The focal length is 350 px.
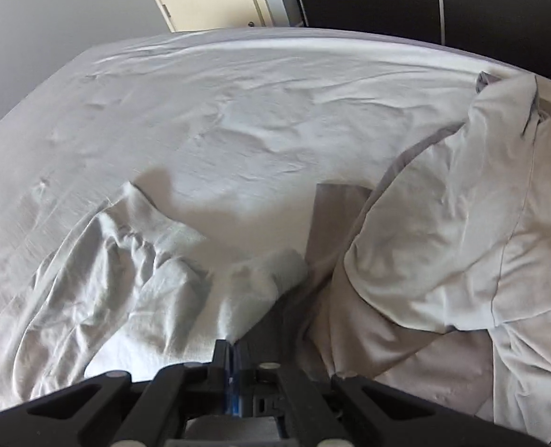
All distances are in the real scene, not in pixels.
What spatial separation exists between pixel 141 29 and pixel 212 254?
6.899 ft

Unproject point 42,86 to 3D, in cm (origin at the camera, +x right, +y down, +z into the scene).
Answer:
(-72.7, -46.9, 89.7)

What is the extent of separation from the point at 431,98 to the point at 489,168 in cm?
18.0

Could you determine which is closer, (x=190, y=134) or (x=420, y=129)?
(x=420, y=129)

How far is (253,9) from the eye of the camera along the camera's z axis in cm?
155.0

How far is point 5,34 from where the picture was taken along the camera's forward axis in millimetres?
1211

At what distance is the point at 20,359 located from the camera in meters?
0.28

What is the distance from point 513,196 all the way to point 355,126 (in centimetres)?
20.9

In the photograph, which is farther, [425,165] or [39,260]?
[39,260]

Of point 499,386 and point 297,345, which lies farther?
point 297,345

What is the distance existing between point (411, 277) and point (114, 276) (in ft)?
0.89

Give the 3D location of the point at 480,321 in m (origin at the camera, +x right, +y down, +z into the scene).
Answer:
(0.128, 0.055, 0.185)

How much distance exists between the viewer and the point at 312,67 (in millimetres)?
489

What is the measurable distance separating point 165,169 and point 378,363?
0.33 m

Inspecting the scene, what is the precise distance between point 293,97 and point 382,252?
27.4 centimetres

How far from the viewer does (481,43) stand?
107.6 cm

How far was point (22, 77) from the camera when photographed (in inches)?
54.47

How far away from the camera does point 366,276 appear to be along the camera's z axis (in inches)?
9.66

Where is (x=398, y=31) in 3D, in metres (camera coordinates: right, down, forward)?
(0.541, -0.824, 1.284)

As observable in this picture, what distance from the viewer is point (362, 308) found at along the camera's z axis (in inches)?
9.37

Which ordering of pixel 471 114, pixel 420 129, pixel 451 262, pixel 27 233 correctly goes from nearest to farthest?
pixel 451 262, pixel 471 114, pixel 420 129, pixel 27 233

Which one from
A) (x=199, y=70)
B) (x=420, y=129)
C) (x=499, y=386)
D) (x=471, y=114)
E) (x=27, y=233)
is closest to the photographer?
(x=499, y=386)

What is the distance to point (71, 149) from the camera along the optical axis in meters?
0.53
